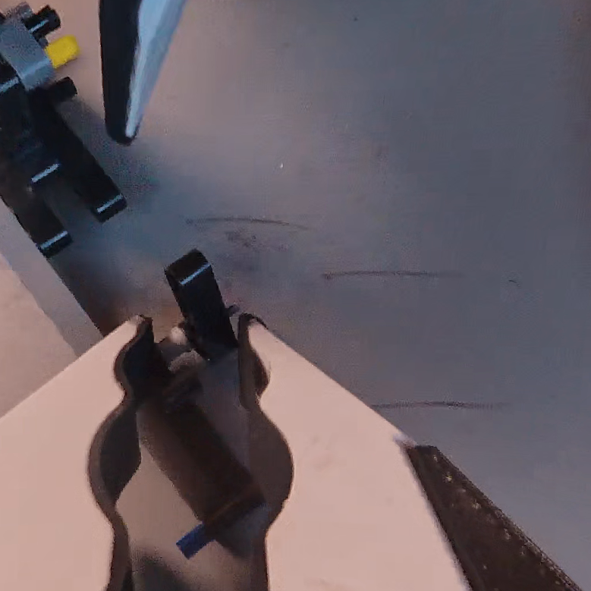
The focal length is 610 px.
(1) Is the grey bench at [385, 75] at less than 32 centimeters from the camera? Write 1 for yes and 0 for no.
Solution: 1
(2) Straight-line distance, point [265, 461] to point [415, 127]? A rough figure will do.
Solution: about 13 centimeters
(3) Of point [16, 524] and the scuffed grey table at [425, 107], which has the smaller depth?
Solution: point [16, 524]
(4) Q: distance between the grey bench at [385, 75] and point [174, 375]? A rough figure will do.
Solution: about 12 centimeters
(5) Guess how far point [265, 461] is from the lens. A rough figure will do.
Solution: about 11 centimeters
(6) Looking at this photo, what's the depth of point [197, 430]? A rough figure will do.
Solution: about 15 centimeters
